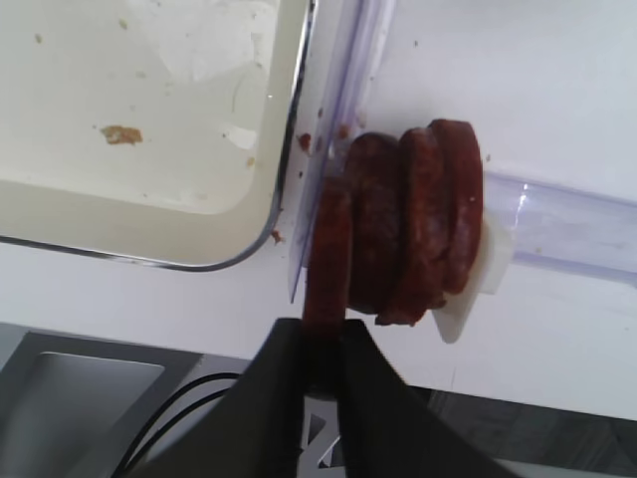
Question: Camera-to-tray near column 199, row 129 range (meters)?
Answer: 0.172

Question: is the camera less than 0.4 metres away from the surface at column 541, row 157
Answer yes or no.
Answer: Yes.

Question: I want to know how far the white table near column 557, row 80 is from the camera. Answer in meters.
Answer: 0.169

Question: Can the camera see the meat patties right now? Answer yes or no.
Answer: Yes.

